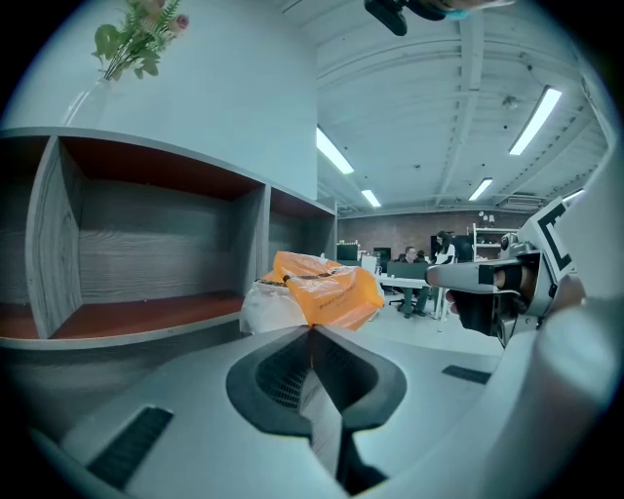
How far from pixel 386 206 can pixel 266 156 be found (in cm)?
482.1

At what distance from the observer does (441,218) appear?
3679 mm

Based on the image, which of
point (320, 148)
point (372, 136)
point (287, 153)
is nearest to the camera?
point (287, 153)

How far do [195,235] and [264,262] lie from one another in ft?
0.526

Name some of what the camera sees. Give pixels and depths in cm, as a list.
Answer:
- pack [321, 289]: 12.3 cm

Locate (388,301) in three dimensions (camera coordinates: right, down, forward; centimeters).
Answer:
(179.8, 121.9, 314.8)

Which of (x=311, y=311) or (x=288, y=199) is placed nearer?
(x=311, y=311)

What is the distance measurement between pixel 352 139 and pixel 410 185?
2.257 metres

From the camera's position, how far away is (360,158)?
96.21 inches

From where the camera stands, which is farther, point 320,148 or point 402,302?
point 402,302

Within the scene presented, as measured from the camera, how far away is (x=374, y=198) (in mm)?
3670

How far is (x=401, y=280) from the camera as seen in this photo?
1.973 metres

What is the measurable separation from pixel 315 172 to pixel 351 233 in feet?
15.228

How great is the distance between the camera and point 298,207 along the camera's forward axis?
1.191 feet

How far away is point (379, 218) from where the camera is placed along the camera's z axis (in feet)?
14.991

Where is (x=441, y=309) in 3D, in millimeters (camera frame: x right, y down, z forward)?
(2318, 1070, 2041)

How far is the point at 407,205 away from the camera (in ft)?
13.291

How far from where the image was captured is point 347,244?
2.649m
